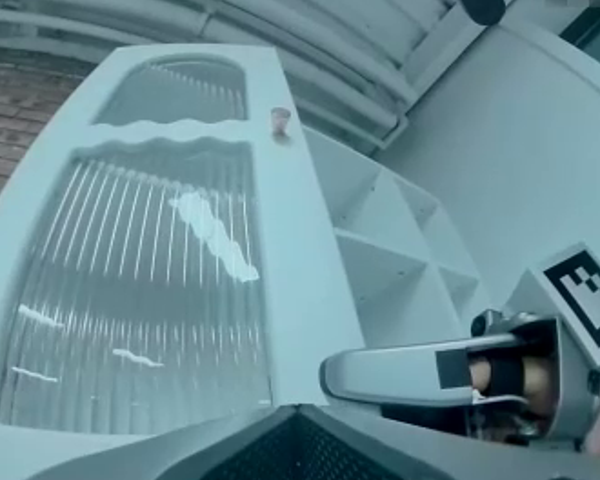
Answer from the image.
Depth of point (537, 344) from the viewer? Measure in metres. That's 0.112 metres.
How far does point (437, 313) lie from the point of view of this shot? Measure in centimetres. The depth is 52.5 centimetres.
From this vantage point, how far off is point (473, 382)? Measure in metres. Close to 0.111 metres.
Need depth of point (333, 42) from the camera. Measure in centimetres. That's 97.6 centimetres.
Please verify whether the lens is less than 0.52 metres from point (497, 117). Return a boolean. false
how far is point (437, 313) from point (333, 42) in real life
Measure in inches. Straight line: 41.1 inches.
